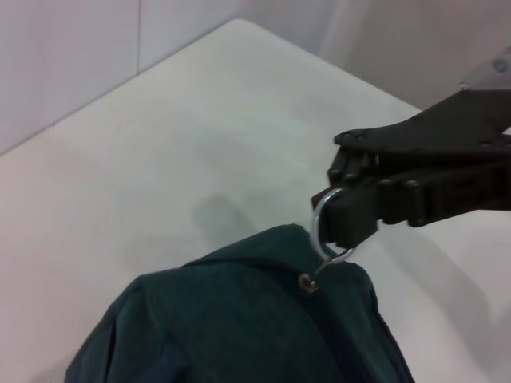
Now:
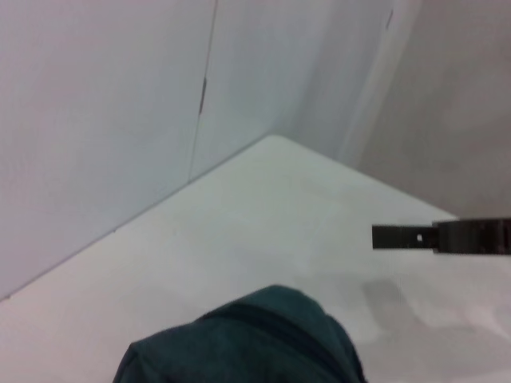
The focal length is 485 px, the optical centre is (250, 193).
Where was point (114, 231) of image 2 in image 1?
[53, 126]
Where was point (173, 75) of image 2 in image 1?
out of view
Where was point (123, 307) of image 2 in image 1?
[58, 204]
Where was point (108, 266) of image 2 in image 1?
[45, 162]
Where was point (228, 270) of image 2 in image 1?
[171, 168]
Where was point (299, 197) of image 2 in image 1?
[258, 91]
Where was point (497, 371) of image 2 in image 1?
[426, 269]
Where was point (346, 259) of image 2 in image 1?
[295, 158]
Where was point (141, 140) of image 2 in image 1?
[69, 28]
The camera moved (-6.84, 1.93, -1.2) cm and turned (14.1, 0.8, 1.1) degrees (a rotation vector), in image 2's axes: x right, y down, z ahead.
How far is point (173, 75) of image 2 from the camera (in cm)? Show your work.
In image 1: out of view, so can't triangulate
Depth by eye ≈ 49.0 cm
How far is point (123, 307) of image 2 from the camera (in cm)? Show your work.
In image 1: (58, 204)
Lens distortion: small
Corrected for the turn = (58, 204) rotated by (-14.1, -0.8, -1.1) degrees = (44, 331)
Parallax in x = 44 − 123 = -79 px
Pixels from centre = 44 − 250 = -206 px
Depth = (focal length × move right − pixels from centre × move ahead) / parallax = (485 × (-6.84) − (-206) × (-1.2)) / (-79) = (-3317.4 − 247.2) / (-79) = -3564.6 / (-79) = 45.1 cm
